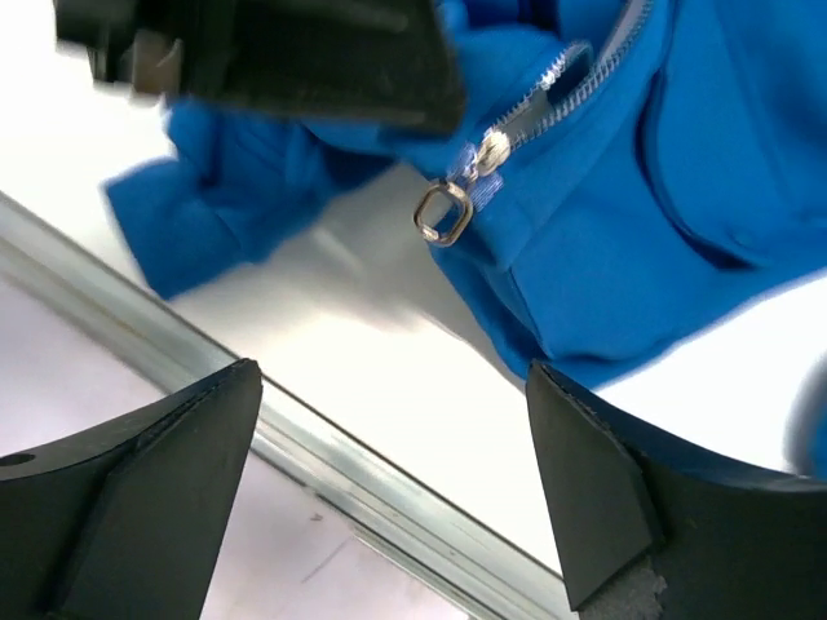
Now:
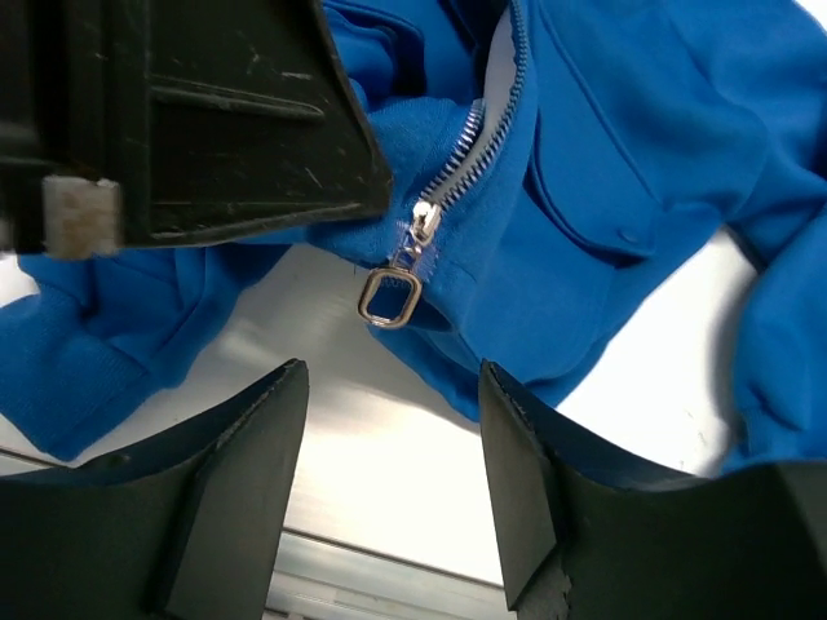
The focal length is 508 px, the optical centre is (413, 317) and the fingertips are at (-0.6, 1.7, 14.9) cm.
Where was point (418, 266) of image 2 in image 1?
[473, 192]
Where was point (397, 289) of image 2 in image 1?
[450, 209]
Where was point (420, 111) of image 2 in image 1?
[515, 42]
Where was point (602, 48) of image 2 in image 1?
[773, 17]
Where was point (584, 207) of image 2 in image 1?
[696, 193]
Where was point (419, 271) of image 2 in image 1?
[473, 197]
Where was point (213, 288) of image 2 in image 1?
[310, 183]
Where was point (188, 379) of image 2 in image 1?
[272, 259]
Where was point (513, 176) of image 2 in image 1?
[600, 130]
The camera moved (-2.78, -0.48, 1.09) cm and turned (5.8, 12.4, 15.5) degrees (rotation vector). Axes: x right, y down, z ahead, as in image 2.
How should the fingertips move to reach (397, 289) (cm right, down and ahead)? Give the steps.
Match in image 1: (450, 209)
Lens distortion: small
With the camera's turn undone = (450, 209) rotated by (-5.8, -12.4, -15.5) degrees = (318, 269)
Parallax in x = 318 - 397 = -79 px
Pixels from centre = 318 - 413 = -95 px
Depth = (focal length · move right - pixels from centre · move ahead) / parallax = (508 · (-2.78) - (-95) · 1.09) / (-79) = (-1412.24 - (-103.55)) / (-79) = -1308.69 / (-79) = 16.6 cm
Right of the camera = (x - centre x) · depth / focal length = (397 - 413) · 16.6 / 508 = -0.5 cm
Down from the camera = (y - centre y) · depth / focal length = (289 - 317) · 16.6 / 508 = -0.9 cm
Offset = (right, down, depth) - fingertips = (-0.5, -0.9, 16.6) - (-0.6, 1.7, 14.9) = (0.1, -2.6, 1.7) cm
Would closing now pinch that exact spot? no
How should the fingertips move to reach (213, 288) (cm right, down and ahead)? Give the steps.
Match in image 1: (310, 183)
Lens distortion: small
With the camera's turn undone = (310, 183) rotated by (-5.8, -12.4, -15.5) degrees = (165, 278)
Parallax in x = 165 - 213 = -48 px
Pixels from centre = 165 - 413 = -248 px
Depth = (focal length · move right - pixels from centre · move ahead) / parallax = (508 · (-2.78) - (-248) · 1.09) / (-48) = (-1412.24 - (-270.32)) / (-48) = -1141.92 / (-48) = 23.8 cm
Right of the camera = (x - centre x) · depth / focal length = (213 - 413) · 23.8 / 508 = -9.4 cm
Down from the camera = (y - centre y) · depth / focal length = (288 - 317) · 23.8 / 508 = -1.4 cm
Offset = (right, down, depth) - fingertips = (-9.4, -1.4, 23.8) - (-0.6, 1.7, 14.9) = (-8.8, -3.1, 8.9) cm
Would closing now pinch that exact spot? no
